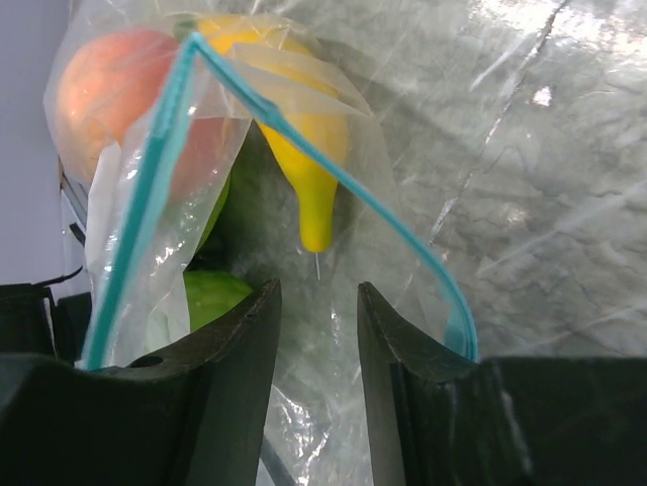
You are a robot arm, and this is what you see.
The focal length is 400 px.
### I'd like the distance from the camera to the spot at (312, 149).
Approx. 148 mm.

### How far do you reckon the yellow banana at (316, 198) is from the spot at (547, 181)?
Approx. 86 mm.

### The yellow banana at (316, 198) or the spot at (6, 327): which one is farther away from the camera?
The spot at (6, 327).

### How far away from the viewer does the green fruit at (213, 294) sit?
Approx. 221 mm.

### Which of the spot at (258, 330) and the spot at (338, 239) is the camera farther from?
The spot at (338, 239).

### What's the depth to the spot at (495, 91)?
Approx. 126 mm.

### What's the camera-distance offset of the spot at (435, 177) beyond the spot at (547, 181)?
Approx. 27 mm.

